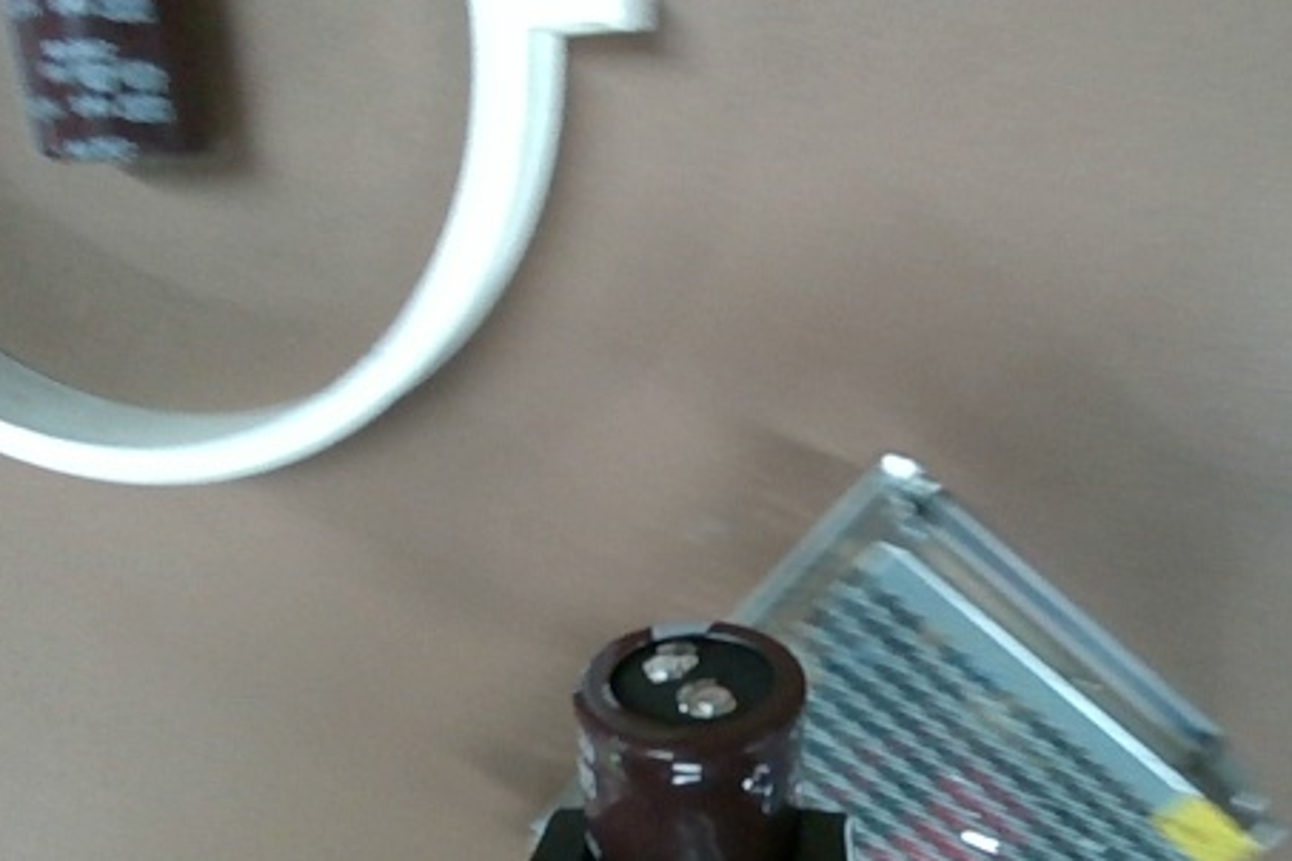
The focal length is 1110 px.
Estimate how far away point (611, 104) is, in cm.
21.3
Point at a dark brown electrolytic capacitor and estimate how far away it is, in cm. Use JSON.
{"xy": [694, 839], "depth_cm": 13.8}
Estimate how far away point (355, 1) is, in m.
0.209
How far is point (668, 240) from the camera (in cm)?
22.1
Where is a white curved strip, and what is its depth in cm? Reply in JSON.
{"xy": [397, 369], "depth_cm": 21.0}
